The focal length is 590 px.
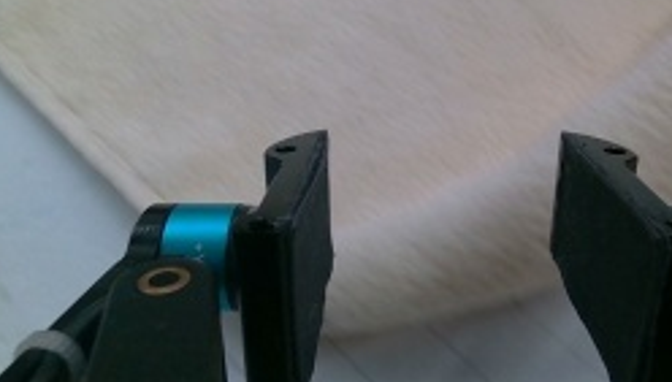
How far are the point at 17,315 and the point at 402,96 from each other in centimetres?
12.1

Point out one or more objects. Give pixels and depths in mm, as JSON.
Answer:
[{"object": "towel", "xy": [383, 1], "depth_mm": 210}]

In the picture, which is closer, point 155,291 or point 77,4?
point 155,291

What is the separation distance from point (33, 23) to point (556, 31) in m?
0.18

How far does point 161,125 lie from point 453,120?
8.9 cm

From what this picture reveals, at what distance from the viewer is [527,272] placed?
133mm

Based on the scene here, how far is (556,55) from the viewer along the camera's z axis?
0.20 meters

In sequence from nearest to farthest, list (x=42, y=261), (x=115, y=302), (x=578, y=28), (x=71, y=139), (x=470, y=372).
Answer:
(x=115, y=302) < (x=470, y=372) < (x=42, y=261) < (x=71, y=139) < (x=578, y=28)

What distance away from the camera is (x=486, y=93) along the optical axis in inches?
7.31

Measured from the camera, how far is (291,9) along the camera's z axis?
8.16 inches

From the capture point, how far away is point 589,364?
139mm

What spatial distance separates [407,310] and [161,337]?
0.283 ft

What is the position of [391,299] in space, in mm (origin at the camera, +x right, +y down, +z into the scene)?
(14, 26, 140)

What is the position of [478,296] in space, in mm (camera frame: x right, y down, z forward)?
(35, 25, 141)

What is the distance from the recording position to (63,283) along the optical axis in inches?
6.20

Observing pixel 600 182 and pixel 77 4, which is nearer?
pixel 600 182

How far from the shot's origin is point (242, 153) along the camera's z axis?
17.6 cm

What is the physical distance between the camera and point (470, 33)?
20.3 centimetres
